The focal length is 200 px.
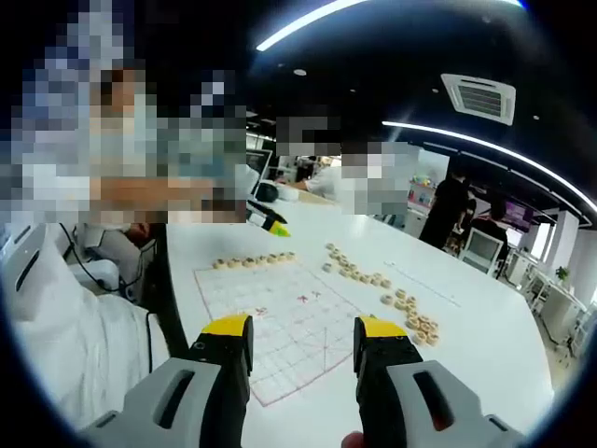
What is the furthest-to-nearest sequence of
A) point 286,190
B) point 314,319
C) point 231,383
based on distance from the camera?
point 286,190 > point 314,319 > point 231,383

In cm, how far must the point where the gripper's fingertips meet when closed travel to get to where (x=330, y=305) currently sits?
23.8

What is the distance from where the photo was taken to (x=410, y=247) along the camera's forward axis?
2.719 ft

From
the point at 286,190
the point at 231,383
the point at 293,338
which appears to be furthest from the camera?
the point at 286,190

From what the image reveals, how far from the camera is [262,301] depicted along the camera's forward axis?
314 millimetres

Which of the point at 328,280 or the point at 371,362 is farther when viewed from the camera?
the point at 328,280

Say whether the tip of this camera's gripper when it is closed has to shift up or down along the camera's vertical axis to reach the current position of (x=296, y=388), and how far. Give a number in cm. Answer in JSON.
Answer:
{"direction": "down", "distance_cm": 13.6}

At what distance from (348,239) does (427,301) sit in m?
0.394

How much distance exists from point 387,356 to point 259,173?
3.041 feet

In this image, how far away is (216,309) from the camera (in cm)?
26.3

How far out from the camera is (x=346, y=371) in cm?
20.4

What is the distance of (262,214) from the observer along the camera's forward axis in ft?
1.362

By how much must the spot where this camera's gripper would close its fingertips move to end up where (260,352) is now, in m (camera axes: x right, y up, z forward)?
(-0.067, -0.110, 0.085)

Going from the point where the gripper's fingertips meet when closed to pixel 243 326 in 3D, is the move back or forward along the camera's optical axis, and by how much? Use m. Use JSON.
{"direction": "back", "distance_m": 0.037}

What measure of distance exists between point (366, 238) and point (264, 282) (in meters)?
0.559

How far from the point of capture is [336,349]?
0.242m

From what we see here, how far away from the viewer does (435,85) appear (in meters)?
1.753

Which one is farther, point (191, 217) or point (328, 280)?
point (191, 217)

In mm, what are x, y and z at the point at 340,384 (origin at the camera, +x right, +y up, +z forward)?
(46, -200, 184)

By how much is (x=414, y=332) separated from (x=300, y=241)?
1.380 feet

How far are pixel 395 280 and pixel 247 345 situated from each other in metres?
0.503

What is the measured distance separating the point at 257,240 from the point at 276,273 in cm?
16.6

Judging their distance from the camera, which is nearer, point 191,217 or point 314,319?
point 314,319

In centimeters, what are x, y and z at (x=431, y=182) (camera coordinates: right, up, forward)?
(278.6, 92.5, 356.0)

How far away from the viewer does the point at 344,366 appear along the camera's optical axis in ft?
0.699

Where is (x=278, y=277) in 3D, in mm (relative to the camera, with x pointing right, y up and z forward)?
(-52, -109, 393)

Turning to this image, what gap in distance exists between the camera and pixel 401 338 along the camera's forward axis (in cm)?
7.6
